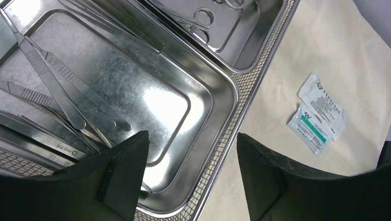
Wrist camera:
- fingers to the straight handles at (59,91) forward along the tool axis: 5.3 cm
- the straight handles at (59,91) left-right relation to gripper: left
